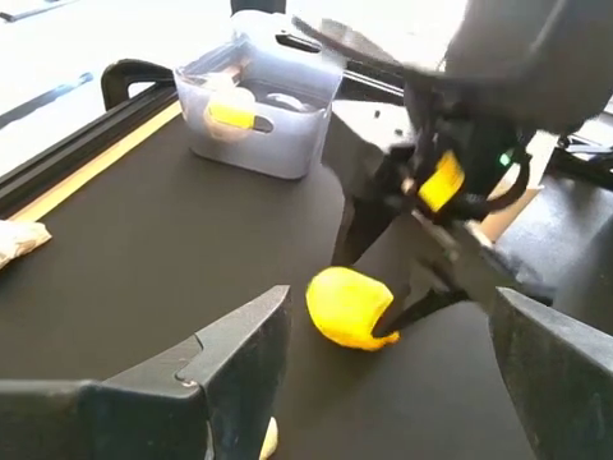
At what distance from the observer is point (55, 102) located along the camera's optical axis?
184.0 centimetres

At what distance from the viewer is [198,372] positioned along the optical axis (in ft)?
0.213

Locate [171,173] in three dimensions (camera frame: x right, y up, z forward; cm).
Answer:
(-12.4, 5.3, 39.7)

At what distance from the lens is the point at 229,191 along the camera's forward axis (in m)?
0.391

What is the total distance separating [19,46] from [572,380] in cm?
260.1

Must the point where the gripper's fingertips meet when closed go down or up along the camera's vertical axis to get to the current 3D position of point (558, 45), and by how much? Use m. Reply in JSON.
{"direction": "up", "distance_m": 0.089}

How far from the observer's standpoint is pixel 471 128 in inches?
6.94

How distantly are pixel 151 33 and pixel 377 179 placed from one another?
2.577 meters

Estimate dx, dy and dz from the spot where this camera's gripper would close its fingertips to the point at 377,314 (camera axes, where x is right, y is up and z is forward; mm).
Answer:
(27, -36, 164)

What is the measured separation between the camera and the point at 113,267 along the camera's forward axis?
318 mm

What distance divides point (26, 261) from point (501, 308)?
32.9cm

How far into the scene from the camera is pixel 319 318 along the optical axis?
279 millimetres

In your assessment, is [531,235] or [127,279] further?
[531,235]

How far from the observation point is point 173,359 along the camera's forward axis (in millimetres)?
70

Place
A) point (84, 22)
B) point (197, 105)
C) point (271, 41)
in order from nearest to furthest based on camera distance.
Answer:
point (197, 105) < point (271, 41) < point (84, 22)

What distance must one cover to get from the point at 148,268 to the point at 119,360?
7.3 cm

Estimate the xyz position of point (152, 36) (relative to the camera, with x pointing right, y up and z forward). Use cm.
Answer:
(-83.7, 106.2, 235.5)

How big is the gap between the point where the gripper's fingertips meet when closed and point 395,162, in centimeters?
10.1

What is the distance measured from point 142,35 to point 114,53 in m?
0.250

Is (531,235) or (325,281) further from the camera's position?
(531,235)

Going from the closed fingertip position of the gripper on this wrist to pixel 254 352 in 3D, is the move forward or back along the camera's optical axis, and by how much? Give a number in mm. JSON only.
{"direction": "back", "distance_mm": 24}

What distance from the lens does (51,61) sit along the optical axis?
203.9cm

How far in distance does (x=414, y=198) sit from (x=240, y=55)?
398 mm

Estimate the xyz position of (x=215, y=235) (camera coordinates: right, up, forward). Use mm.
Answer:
(-75, -5, 352)

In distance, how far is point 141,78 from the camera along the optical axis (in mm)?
456

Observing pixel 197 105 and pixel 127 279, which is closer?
pixel 127 279

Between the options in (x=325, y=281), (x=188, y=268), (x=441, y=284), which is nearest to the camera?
(x=441, y=284)
